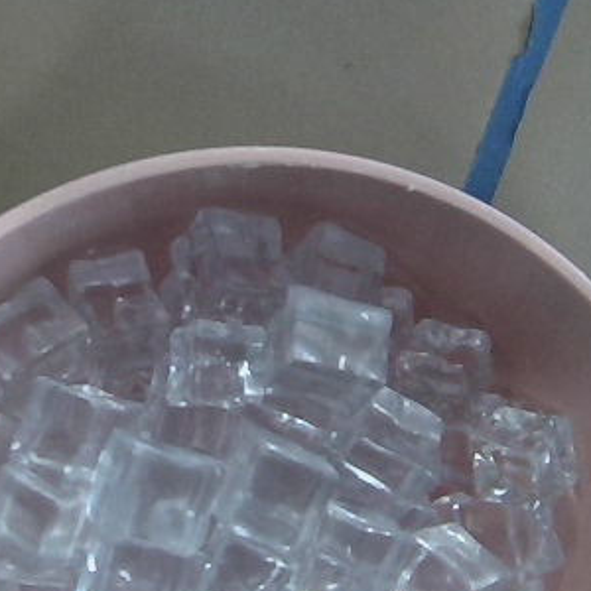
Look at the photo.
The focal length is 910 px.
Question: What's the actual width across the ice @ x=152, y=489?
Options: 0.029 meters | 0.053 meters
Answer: 0.029 meters

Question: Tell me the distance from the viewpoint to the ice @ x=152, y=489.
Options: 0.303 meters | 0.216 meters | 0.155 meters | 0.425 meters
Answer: 0.216 meters

